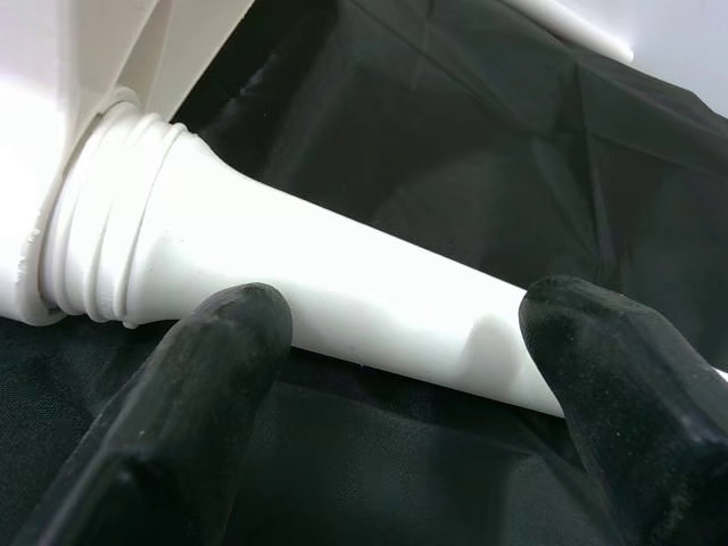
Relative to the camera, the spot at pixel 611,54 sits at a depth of 20.9 inches.
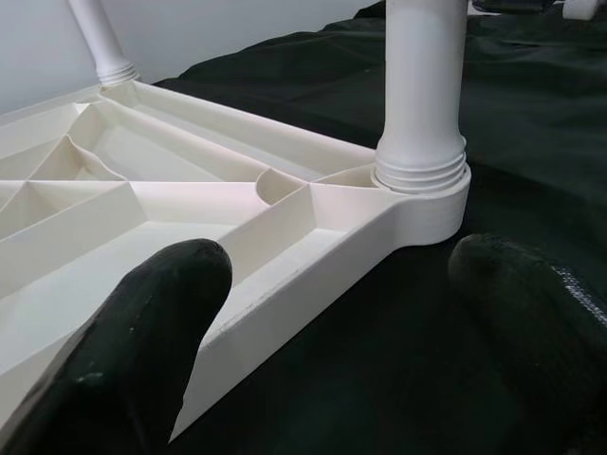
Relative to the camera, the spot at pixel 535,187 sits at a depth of 10.8 inches.
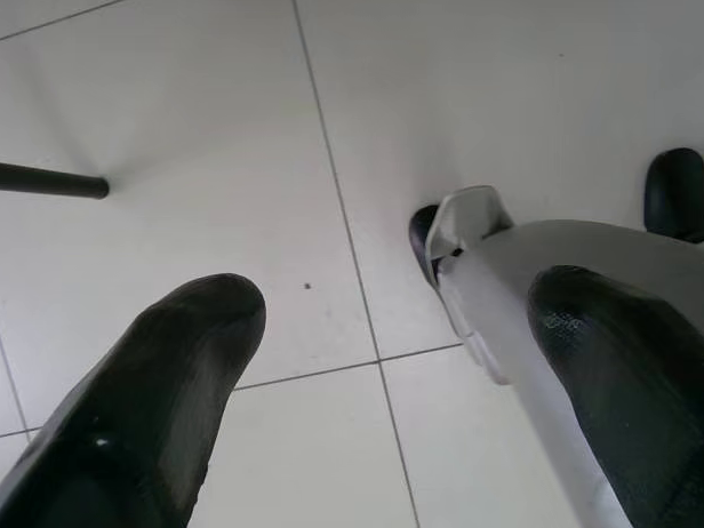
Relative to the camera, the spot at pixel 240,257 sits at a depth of 24.8 inches.
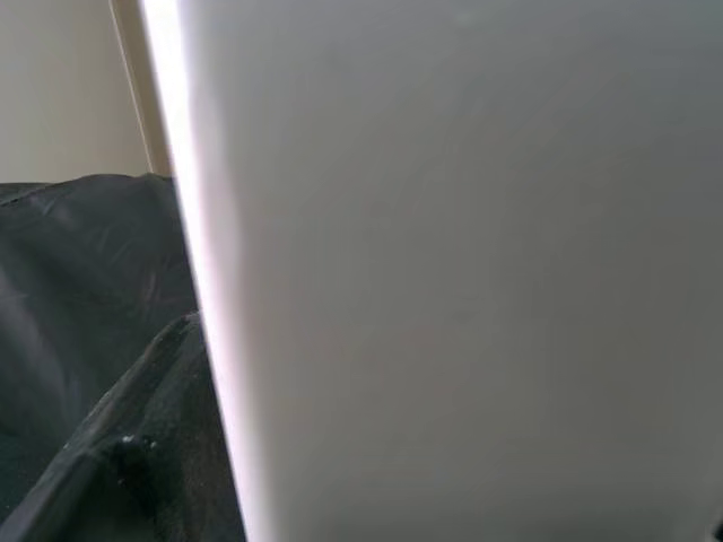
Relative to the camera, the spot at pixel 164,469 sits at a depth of 2.4 inches.
